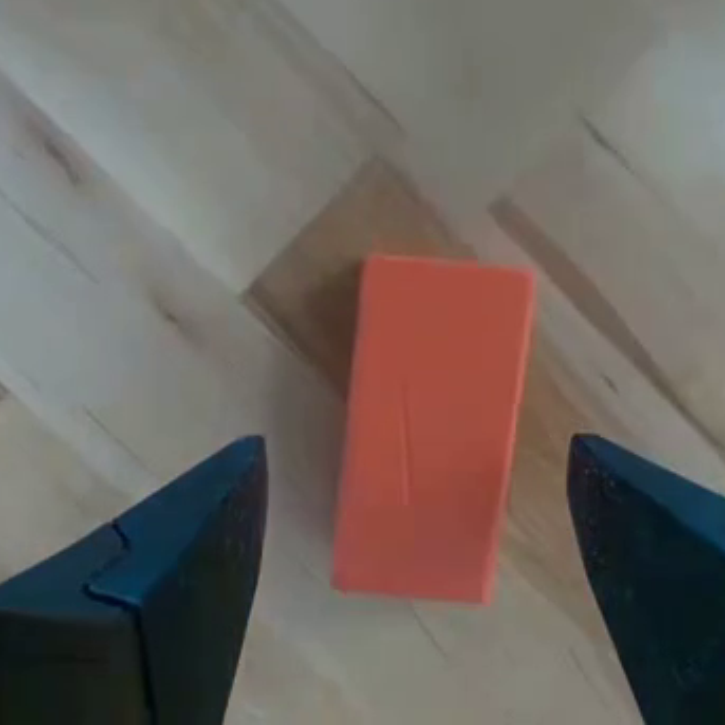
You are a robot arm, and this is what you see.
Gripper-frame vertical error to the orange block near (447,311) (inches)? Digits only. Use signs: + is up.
0.8
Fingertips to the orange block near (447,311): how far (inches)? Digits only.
1.0
